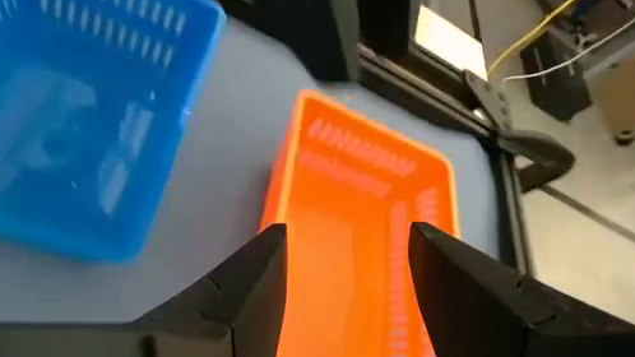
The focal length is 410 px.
**Question:** Distance from the spot at (126, 175) to the spot at (260, 216) (cm)? No need to be exact. Say it as you would aloud.
**Answer:** eight centimetres

**Question:** Say whether the spot at (565, 133) sits closer to the lens than the spot at (439, 343) does. True or false?
**Answer:** false

**Question:** depth of the spot at (254, 23) relative to the spot at (260, 216), how much more
[cm] No need to be exact. Say it as you would aloud.
**Answer:** six centimetres

**Question:** Looking at this photo, is the spot at (126, 175) or the spot at (258, 117) farther from where the picture was taken?
**Answer:** the spot at (258, 117)

**Question:** In the actual world, the spot at (439, 343) is how far from the spot at (476, 165) (cm)? No need to be exact. Say it as you would aloud.
**Answer:** thirty-three centimetres

**Question:** The spot at (476, 165) closer than 65 centimetres to the lens? True or false?
**Answer:** true

**Question:** What's the distance between the spot at (254, 23) and the spot at (565, 133) (cm)? No need to be exact. Say it as you would aloud.
**Answer:** two hundred sixty-four centimetres

